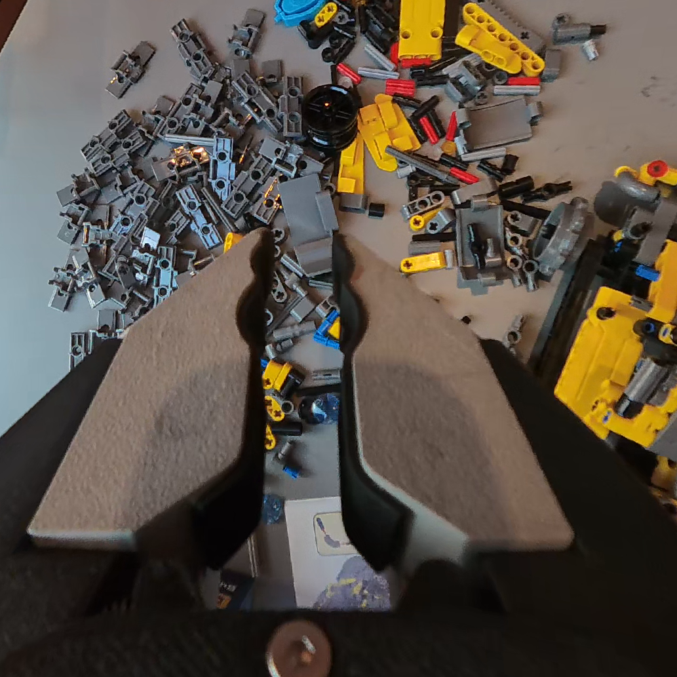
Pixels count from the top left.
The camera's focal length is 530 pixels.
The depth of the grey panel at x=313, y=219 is twenty-nine centimetres.
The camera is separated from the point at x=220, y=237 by thirty centimetres.
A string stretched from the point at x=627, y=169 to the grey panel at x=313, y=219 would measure sixteen centimetres.
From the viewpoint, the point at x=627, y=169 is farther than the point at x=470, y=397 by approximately eighteen centimetres.
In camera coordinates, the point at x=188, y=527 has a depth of seven centimetres.
